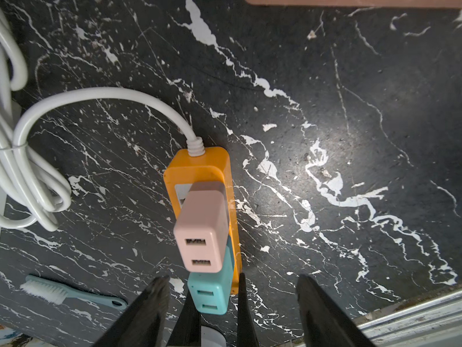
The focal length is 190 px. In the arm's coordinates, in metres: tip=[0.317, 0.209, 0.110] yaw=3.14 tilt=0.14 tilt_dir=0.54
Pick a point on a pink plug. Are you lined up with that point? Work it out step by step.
Pink plug: pixel (201, 228)
Going straight down, the gripper lands at: (247, 177)
Gap right in the picture ~ -0.022 m
Gap up in the picture ~ 0.013 m, after correcting for the viewing angle (in raw pixels, the point is below the landing spot)
Picture right, in the arm's axes = (cos(yaw), sin(yaw)) = (cos(3.14), sin(3.14)) = (-1.000, 0.002)
Picture up, in the arm's axes = (-sin(yaw), cos(yaw)) = (-0.002, -1.000)
Move = gap right * picture right + gap up * picture up = -0.022 * (-1.000, 0.002) + 0.013 * (-0.002, -1.000) = (0.022, -0.013) m
New position = tip + move = (0.317, 0.209) + (0.022, -0.013) = (0.339, 0.196) m
Distance to move = sqrt(0.022**2 + (-0.013)**2) = 0.026 m
Lined up (within 0.02 m)? 0.026 >= 0.02, so no
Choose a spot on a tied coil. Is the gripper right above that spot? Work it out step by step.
Tied coil: pixel (24, 174)
Going straight down, the gripper lands at: (247, 177)
Gap right in the picture ~ -0.176 m
Gap up in the picture ~ 0.015 m
Picture right, in the arm's axes = (cos(yaw), sin(yaw)) = (cos(3.14), sin(3.14)) = (-1.000, 0.002)
Picture up, in the arm's axes = (-sin(yaw), cos(yaw)) = (-0.002, -1.000)
Move = gap right * picture right + gap up * picture up = -0.176 * (-1.000, 0.002) + 0.015 * (-0.002, -1.000) = (0.176, -0.015) m
New position = tip + move = (0.317, 0.209) + (0.176, -0.015) = (0.493, 0.194) m
Distance to move = sqrt(0.176**2 + (-0.015)**2) = 0.177 m
Lined up (within 0.02 m)? 0.177 >= 0.02, so no
